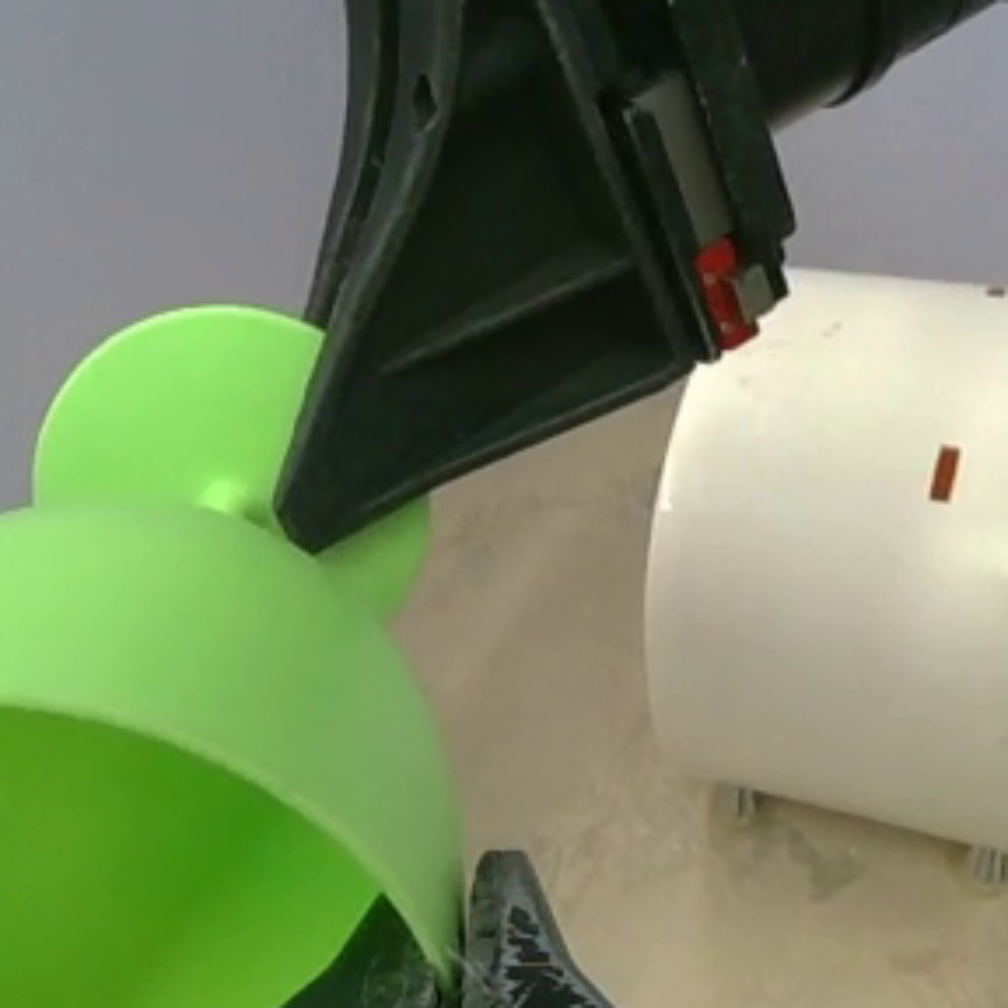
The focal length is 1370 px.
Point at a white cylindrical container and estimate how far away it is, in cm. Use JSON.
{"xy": [894, 484], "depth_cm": 51.3}
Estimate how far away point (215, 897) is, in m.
0.180
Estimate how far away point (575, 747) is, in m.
0.746
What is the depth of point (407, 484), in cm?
25.6
